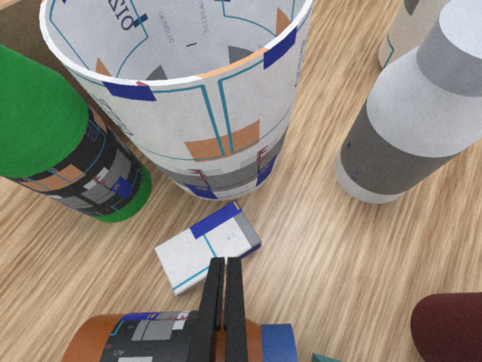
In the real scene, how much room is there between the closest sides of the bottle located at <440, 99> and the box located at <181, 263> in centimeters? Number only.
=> 6.1
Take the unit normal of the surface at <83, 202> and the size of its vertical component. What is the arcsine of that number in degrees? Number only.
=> 0
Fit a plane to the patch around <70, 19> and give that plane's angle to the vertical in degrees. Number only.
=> 0
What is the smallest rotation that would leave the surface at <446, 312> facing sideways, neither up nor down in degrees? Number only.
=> 1
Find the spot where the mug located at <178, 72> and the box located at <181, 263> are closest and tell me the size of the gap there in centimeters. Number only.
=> 0.5
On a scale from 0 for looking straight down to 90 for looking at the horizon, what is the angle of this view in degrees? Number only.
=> 24
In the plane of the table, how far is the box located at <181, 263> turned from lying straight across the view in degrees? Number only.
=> 31
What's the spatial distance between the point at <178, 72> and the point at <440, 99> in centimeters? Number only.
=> 13.5
